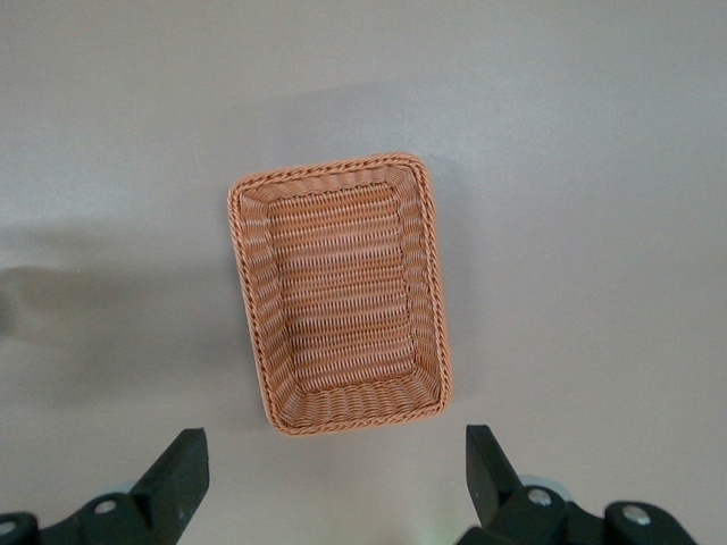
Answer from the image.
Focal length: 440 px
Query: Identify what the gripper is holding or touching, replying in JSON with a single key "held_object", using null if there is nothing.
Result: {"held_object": null}
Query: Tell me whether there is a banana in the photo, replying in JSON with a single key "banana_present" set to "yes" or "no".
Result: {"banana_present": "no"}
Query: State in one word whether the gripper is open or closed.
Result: open
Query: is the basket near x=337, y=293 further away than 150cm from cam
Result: Nope.
